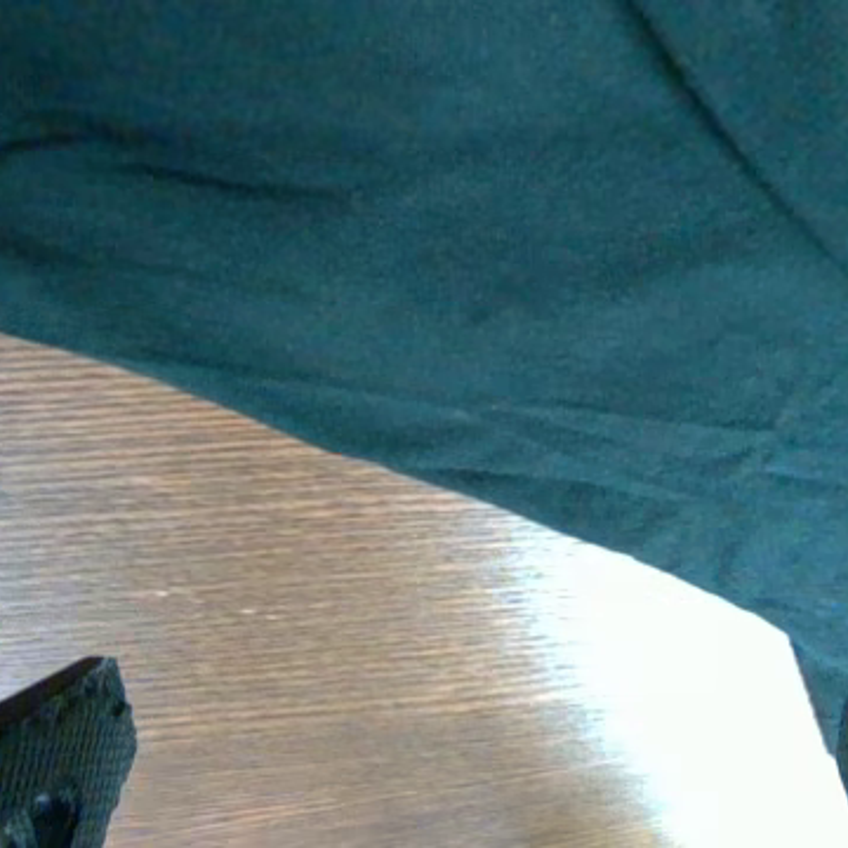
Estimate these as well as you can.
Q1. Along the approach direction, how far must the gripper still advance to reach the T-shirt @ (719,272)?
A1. The T-shirt @ (719,272): 107 millimeters.

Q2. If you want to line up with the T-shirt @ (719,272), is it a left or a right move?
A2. The answer is right.

